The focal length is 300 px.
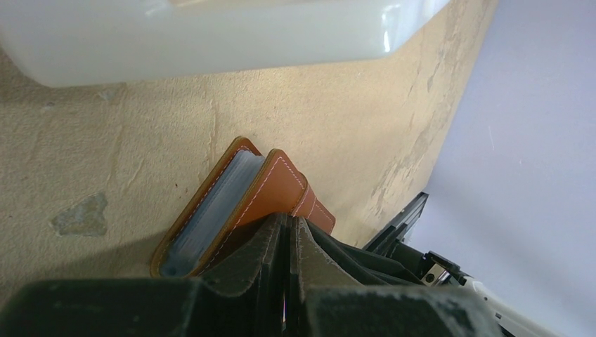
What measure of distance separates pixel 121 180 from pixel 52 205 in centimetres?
2.0

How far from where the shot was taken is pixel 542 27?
628mm

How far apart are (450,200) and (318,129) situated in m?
0.709

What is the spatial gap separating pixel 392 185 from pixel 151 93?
16.07 inches

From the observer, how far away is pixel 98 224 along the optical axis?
104mm

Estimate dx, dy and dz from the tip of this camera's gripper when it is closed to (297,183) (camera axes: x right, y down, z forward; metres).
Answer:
(0.005, -0.018, 0.007)

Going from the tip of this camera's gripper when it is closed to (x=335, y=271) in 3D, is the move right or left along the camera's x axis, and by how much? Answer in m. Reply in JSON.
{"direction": "right", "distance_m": 0.017}

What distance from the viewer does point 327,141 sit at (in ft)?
0.733

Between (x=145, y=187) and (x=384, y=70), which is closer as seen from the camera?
(x=145, y=187)

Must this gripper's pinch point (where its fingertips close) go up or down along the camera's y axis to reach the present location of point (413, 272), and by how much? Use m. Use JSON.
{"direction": "down", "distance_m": 0.152}

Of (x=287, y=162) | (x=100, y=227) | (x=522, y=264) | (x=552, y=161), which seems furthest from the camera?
(x=522, y=264)

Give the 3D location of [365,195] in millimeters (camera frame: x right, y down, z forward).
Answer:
(75, 29, 360)

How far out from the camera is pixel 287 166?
5.66 inches

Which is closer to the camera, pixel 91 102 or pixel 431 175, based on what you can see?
pixel 91 102

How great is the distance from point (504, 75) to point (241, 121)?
750 mm

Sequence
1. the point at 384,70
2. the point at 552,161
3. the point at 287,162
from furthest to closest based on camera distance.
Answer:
1. the point at 552,161
2. the point at 384,70
3. the point at 287,162

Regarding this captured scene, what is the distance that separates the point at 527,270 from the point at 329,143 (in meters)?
0.755

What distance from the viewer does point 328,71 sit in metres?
0.188

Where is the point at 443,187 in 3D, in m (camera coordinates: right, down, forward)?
(0.373, 0.042, 0.799)

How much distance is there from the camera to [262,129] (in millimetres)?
157

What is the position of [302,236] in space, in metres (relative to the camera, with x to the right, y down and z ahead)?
(0.000, 0.024, 0.110)

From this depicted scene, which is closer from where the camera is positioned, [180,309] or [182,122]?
[180,309]

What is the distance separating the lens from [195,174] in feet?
0.432

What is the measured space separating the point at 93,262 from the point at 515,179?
0.823 m

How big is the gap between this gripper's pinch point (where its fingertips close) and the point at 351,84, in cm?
12.2

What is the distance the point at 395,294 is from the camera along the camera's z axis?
33mm

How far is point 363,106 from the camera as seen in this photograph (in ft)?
0.831
